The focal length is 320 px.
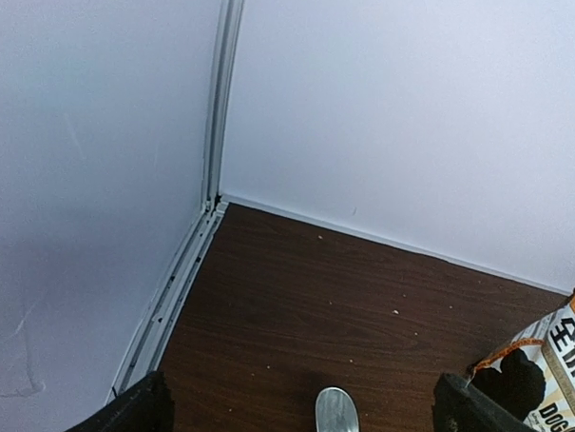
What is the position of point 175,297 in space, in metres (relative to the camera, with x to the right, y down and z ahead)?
(-0.180, 0.128, 0.479)

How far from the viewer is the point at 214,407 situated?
0.365 metres

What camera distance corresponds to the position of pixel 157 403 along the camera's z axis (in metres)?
0.082

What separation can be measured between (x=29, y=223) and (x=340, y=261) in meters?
0.527

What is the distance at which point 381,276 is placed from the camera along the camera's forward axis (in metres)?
0.604

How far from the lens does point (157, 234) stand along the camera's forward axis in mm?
462

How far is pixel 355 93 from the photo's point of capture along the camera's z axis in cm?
53.1

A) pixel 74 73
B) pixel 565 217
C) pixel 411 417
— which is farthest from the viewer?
pixel 565 217

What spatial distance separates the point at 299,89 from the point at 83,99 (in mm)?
401

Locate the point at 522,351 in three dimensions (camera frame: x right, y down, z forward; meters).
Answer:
(0.343, 0.196, 0.351)

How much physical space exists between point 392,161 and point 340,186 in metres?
0.119

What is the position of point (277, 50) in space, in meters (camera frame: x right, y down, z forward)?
(-0.018, -0.285, 0.505)

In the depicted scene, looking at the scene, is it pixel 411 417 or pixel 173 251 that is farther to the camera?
pixel 173 251

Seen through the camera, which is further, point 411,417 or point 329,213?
point 329,213

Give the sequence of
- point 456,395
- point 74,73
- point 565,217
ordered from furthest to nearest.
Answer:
point 565,217
point 74,73
point 456,395

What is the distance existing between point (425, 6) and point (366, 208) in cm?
42.2

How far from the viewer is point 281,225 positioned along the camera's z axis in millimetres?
653

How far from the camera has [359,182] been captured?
63.6 centimetres

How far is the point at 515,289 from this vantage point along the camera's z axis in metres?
0.657

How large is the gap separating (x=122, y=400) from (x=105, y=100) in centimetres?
26.3

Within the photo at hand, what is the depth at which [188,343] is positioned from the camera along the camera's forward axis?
1.396ft

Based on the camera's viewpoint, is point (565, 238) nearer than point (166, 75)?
No

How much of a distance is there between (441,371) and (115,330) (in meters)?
0.515
